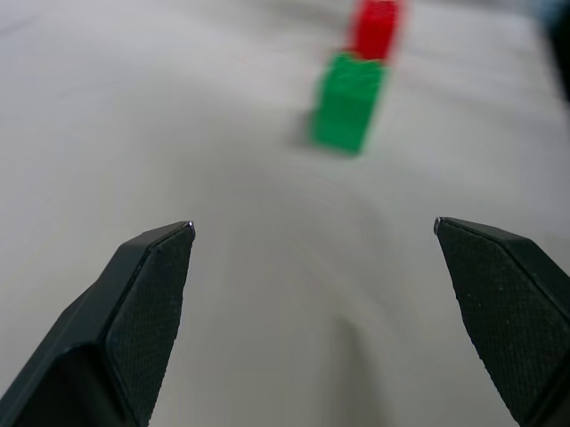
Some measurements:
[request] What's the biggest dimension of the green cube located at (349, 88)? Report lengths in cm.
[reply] 4.7 centimeters
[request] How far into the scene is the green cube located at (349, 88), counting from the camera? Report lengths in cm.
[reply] 17.4 centimeters
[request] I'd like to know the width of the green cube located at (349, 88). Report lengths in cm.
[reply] 2.8 centimeters
